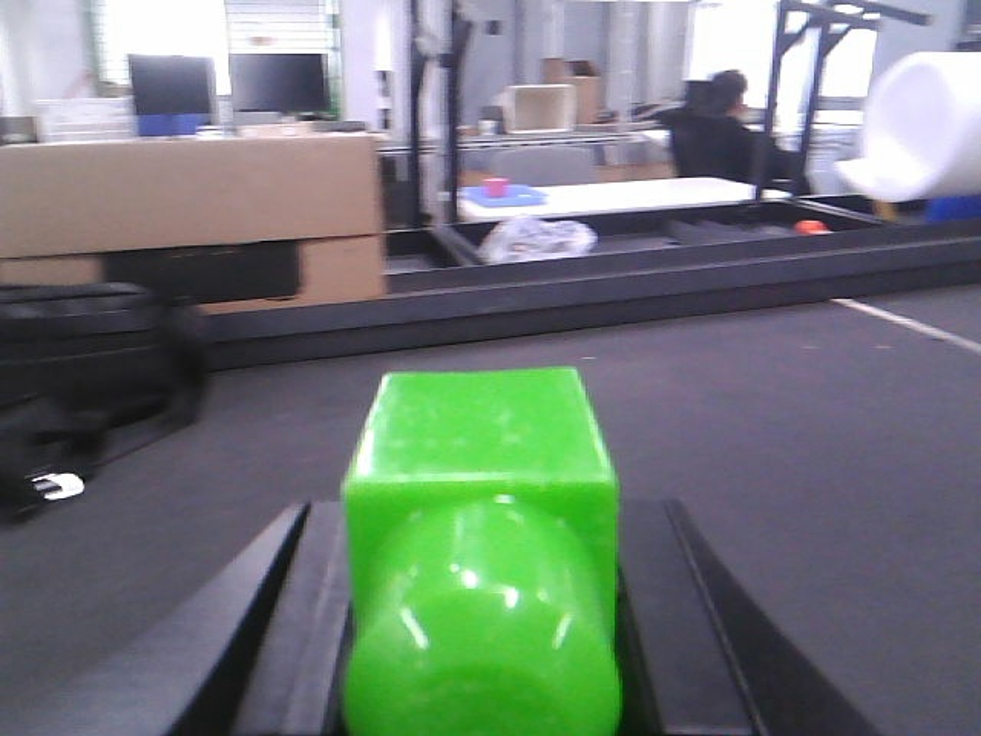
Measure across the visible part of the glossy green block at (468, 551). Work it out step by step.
Real size ~ 3.1 cm
Edges: (348, 551), (616, 551)
Size in the image = 616 - 348 = 268 px
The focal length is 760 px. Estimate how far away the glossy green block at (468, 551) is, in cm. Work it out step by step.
Depth = focal length * real size / size in the image = 760 * 3.1 / 268 = 8.8 cm
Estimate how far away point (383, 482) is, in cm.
8.8
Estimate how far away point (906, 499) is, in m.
0.66
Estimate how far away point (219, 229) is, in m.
0.91
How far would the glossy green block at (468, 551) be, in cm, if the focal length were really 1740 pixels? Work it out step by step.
Depth = focal length * real size / size in the image = 1740 * 3.1 / 268 = 20.1 cm
